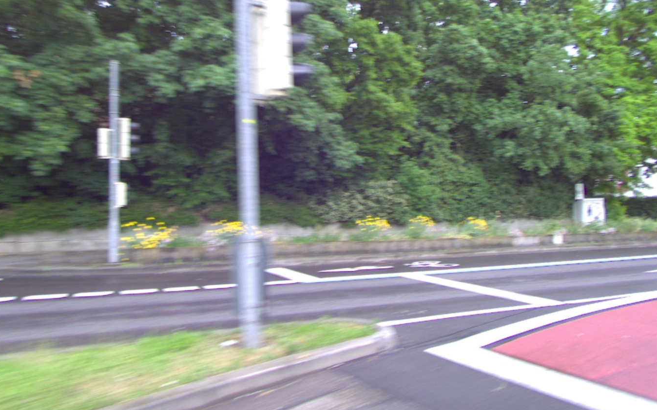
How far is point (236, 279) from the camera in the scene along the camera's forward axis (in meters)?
9.12

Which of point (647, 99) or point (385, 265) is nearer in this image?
point (385, 265)

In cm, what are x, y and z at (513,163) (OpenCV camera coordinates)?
(806, -175, 2219)

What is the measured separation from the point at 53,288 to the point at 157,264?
2.56 meters

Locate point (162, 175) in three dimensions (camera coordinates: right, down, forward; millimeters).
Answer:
(-4922, -848, 13892)

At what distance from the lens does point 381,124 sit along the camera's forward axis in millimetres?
17375

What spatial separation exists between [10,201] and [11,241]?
1013 millimetres

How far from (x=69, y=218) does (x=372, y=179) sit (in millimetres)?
10014

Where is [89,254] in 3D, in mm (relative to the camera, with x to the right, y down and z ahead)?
(-5923, 1200, 11503)

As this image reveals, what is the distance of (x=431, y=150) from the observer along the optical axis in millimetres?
19595

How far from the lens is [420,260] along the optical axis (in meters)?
12.8

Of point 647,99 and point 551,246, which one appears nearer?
point 551,246

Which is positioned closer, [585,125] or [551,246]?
[551,246]

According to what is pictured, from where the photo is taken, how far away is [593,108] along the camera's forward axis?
2163cm

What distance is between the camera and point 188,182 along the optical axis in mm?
14601

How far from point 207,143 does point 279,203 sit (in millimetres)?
3215

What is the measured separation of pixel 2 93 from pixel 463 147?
1850 centimetres

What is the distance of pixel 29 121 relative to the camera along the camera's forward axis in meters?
9.72

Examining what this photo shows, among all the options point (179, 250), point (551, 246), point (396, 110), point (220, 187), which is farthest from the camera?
point (396, 110)

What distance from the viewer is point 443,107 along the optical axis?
19.8 metres

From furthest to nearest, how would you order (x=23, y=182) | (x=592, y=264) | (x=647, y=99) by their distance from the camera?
(x=647, y=99), (x=592, y=264), (x=23, y=182)

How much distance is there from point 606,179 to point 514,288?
76.4ft

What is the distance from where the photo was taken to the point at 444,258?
43.7ft
